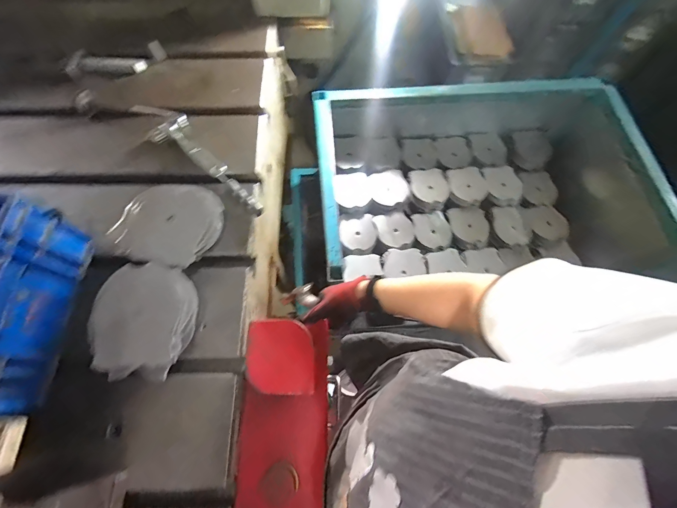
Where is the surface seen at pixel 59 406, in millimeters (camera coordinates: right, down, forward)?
(-513, 279, 565)

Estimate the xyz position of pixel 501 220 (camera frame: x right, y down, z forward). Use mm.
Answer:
(605, -126, 1143)

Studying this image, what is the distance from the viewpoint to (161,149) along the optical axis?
2.373 feet

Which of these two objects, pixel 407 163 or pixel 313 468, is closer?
pixel 313 468

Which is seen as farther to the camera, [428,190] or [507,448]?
[428,190]

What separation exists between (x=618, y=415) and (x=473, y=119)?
1.274 meters

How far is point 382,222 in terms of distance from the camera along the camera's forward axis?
3.711 ft

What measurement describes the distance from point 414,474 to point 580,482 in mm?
102

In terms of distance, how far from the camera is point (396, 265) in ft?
3.462

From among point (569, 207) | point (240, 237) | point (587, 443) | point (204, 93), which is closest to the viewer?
point (587, 443)

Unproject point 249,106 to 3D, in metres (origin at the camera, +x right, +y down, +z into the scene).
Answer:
(-0.229, -0.379, 0.788)

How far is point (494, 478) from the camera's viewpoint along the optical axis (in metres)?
0.187

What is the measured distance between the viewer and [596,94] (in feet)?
3.293

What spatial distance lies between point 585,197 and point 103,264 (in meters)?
1.680

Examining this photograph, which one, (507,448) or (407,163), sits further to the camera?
(407,163)

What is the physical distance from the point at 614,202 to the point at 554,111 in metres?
0.464

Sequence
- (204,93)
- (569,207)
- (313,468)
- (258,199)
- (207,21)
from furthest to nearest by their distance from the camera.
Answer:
(569,207) → (207,21) → (204,93) → (258,199) → (313,468)

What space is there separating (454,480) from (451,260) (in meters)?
0.959

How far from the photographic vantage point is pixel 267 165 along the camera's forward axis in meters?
0.807

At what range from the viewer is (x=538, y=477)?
0.171m

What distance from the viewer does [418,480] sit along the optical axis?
21.8 centimetres

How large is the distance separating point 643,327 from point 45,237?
774mm

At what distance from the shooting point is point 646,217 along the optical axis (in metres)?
1.187
